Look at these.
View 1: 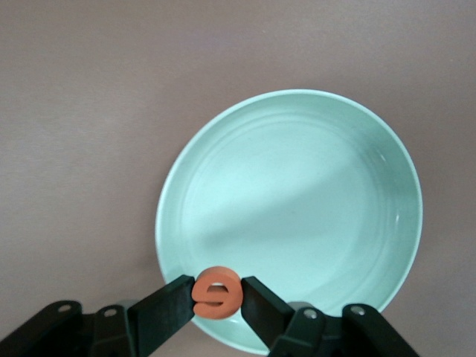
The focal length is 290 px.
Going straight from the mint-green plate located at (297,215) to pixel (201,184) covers 8.0 cm.
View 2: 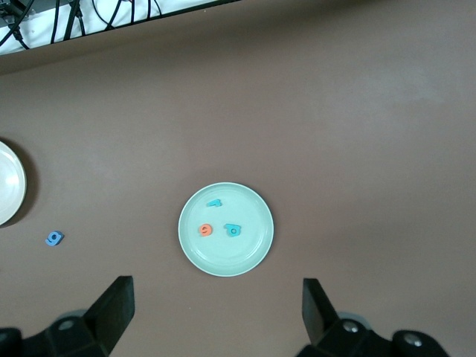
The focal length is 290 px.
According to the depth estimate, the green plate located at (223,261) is 62.1 cm from the camera.
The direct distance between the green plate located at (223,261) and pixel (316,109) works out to 38.4 cm.
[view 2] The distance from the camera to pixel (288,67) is 62.0 cm.
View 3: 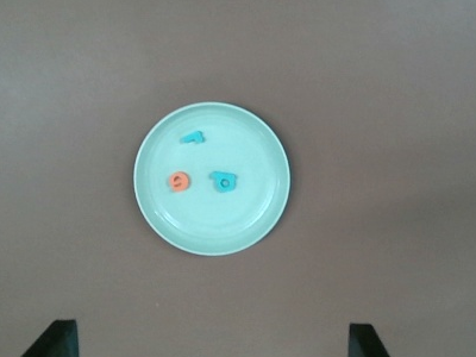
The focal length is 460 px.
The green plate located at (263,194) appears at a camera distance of 61.3 cm.
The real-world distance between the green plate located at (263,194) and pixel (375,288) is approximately 20.9 cm.
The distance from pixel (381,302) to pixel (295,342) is 13.3 cm.
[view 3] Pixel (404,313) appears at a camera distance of 65.1 cm.
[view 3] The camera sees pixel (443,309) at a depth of 65.0 cm.
